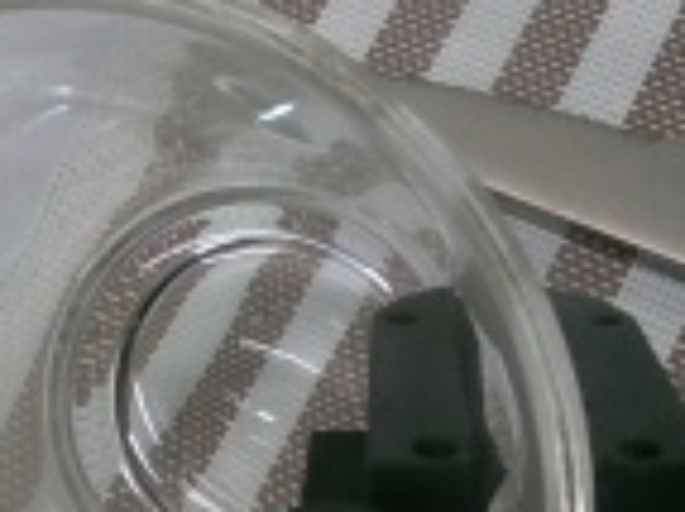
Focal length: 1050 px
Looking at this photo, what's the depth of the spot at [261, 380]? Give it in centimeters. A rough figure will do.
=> Approximately 16 centimeters
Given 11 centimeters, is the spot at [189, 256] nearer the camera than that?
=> No
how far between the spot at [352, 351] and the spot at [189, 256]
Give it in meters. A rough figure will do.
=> Approximately 0.03 meters
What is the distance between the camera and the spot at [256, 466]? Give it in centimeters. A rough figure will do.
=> Approximately 15 centimeters
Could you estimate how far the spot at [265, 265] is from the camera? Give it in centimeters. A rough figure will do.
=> Approximately 16 centimeters
